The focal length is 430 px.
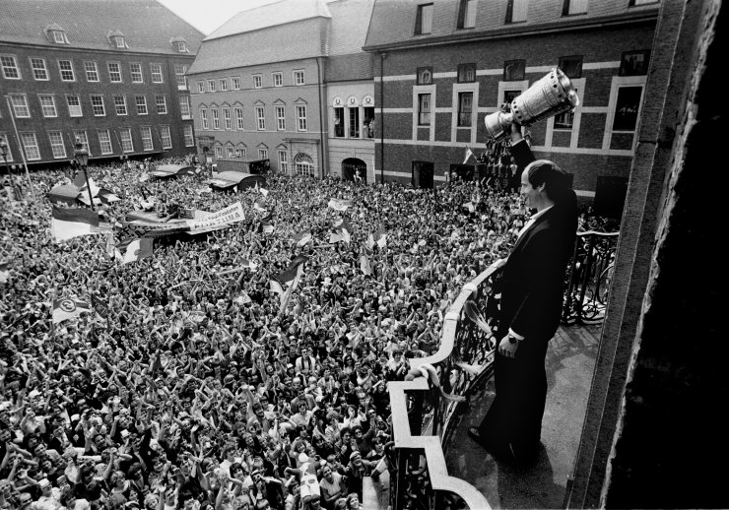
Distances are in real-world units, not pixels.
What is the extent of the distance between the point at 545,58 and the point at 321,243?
47.8 ft

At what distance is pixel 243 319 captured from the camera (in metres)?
10.6

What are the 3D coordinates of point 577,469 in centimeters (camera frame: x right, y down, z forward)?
(118, 118, 237)

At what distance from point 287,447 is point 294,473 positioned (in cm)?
52

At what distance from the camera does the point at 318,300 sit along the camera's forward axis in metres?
11.8

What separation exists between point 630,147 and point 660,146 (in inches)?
832

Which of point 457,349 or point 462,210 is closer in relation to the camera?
point 457,349

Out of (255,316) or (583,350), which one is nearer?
(583,350)

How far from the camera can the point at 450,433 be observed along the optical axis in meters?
4.51

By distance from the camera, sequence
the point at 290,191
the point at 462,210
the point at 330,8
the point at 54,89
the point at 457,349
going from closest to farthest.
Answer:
the point at 457,349 < the point at 462,210 < the point at 290,191 < the point at 330,8 < the point at 54,89

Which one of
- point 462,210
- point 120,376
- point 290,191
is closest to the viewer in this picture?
point 120,376

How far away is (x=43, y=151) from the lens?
4106 cm

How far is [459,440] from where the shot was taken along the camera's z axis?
4.44m

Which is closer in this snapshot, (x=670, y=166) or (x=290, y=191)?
(x=670, y=166)

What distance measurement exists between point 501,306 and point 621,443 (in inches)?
97.7

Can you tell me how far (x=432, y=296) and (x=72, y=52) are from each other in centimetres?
4889

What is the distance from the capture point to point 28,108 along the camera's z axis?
4012cm

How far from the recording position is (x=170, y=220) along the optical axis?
20.0 meters

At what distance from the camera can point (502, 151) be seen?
6.61 meters

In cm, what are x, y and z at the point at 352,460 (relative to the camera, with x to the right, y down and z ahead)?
(-17, 283, 591)

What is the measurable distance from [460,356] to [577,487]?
8.41 feet

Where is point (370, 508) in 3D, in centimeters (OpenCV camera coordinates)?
(6, 226, 383)

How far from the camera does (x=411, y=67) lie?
26016 mm
